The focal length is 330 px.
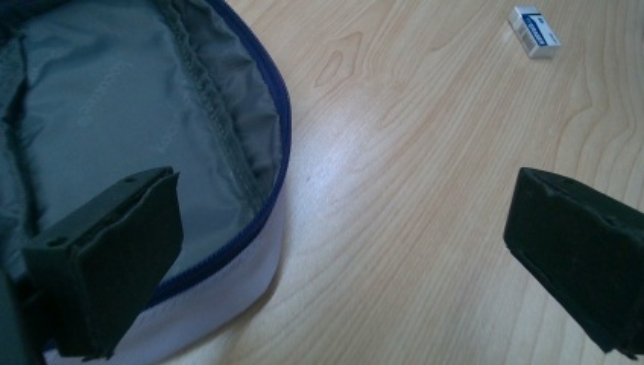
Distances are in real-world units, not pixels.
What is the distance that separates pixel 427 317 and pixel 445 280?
2.0 centimetres

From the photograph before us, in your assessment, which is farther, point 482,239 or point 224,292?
point 482,239

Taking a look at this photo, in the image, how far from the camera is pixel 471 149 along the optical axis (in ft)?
0.63

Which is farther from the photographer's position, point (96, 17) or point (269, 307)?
point (96, 17)

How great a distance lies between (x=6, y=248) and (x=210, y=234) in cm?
8.7

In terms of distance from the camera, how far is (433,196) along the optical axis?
0.577 ft

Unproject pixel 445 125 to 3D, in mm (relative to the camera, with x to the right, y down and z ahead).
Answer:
(75, -35, 199)

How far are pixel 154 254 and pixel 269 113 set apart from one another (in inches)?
3.72

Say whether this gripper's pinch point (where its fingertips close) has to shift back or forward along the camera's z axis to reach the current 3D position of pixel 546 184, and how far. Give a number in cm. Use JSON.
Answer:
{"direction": "back", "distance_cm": 3.8}

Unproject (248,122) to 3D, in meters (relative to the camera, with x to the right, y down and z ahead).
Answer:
(-0.035, -0.028, 0.155)

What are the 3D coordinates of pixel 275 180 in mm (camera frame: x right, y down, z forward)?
(-19, -1, 135)

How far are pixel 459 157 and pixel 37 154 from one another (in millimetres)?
222

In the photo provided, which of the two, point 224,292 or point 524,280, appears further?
point 524,280

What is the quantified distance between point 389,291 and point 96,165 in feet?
0.51

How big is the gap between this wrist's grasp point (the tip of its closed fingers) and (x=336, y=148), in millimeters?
76

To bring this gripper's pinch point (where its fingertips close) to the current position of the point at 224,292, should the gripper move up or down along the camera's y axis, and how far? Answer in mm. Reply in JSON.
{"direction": "down", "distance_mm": 41}

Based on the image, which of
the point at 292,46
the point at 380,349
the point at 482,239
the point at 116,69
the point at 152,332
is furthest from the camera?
the point at 292,46

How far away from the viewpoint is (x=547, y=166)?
19.2 centimetres

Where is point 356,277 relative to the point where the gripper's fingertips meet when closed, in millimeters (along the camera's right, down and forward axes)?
(6, 42, 42)

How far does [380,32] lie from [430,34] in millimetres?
37

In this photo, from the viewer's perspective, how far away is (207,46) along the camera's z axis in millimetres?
187

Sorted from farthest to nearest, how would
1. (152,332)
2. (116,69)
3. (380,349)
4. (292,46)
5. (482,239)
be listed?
(292,46) → (116,69) → (482,239) → (380,349) → (152,332)

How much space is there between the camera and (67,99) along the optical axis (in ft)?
0.59

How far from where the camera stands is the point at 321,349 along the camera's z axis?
13.8 cm

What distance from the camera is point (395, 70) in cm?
21.6

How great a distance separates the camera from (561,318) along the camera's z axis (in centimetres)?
15.3

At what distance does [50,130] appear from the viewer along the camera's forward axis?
0.17m
